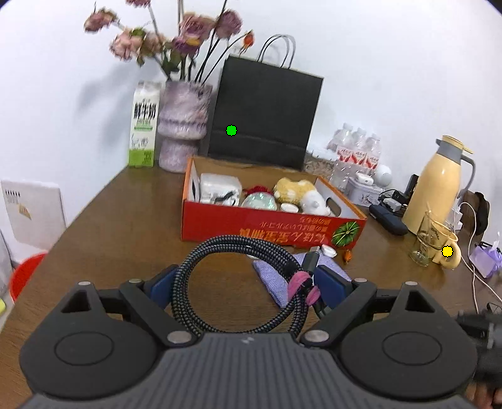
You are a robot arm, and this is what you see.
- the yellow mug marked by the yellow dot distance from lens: 16 inches
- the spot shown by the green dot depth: 22 inches
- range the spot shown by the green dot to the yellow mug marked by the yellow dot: 25 inches
